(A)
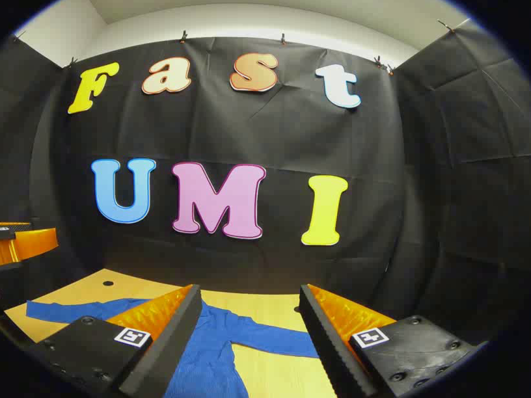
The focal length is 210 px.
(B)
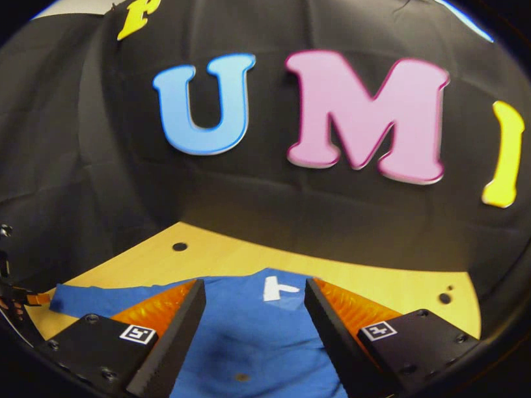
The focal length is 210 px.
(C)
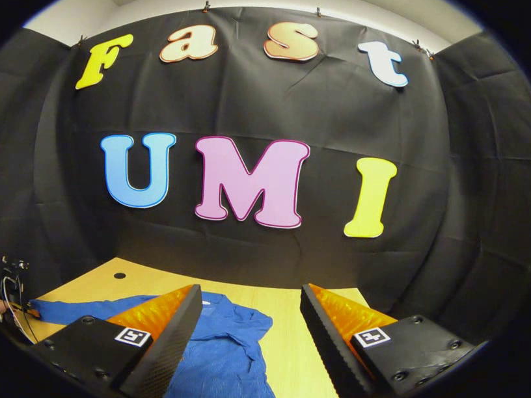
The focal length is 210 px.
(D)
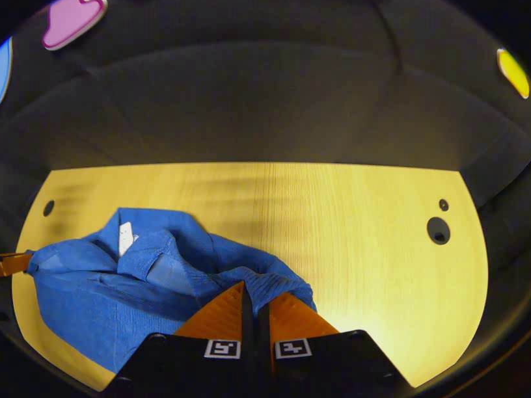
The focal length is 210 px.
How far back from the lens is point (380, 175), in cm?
33.2 cm.

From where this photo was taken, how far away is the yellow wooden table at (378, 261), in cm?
25.1 cm.

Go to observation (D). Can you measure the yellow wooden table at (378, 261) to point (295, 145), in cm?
23.3 cm.

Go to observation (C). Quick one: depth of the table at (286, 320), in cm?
58.7 cm.

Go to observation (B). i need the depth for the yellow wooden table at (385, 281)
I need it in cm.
48.9 cm.

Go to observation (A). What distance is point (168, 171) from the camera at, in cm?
75.7 cm.

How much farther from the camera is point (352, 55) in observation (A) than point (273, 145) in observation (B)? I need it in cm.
32.9 cm.

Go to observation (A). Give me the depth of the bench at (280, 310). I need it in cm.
72.0 cm.

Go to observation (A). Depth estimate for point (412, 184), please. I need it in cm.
80.8 cm.

